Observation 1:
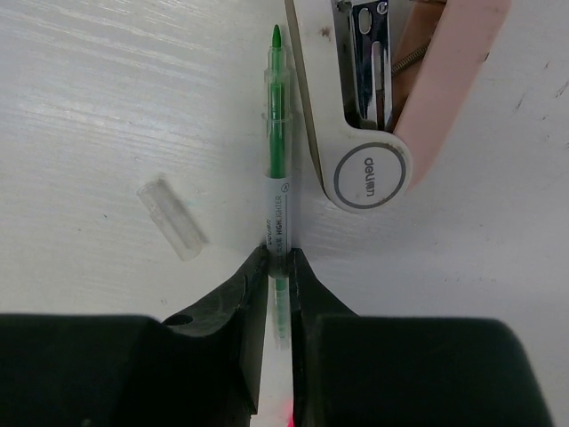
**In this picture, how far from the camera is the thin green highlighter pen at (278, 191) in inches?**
4.9 inches

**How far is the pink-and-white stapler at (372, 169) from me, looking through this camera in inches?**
3.8 inches

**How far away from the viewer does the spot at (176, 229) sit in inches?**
5.5 inches

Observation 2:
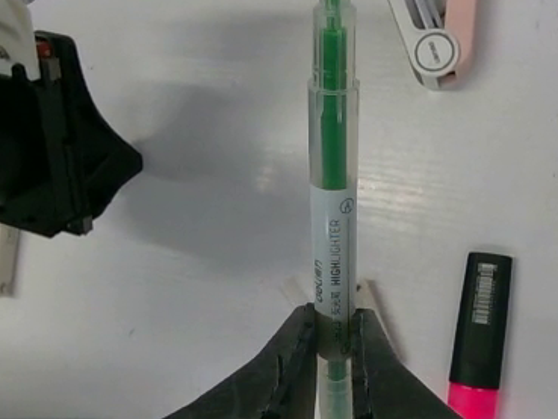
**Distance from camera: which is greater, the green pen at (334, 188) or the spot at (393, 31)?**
The spot at (393, 31)

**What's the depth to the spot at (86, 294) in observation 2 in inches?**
16.4 inches

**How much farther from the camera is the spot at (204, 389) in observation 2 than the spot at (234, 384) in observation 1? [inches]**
12.1 inches

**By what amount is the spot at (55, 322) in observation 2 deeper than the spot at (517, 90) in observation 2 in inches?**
4.4 inches

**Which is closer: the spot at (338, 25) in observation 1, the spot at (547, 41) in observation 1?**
The spot at (338, 25) in observation 1

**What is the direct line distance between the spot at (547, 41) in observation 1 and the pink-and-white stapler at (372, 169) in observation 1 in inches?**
2.7 inches

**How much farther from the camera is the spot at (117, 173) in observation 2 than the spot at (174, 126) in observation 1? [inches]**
10.3 inches

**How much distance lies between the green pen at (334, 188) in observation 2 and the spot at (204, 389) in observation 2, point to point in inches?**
11.5 inches

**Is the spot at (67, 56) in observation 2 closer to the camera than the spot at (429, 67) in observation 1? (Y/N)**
N

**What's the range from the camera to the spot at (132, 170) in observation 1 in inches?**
4.9 inches

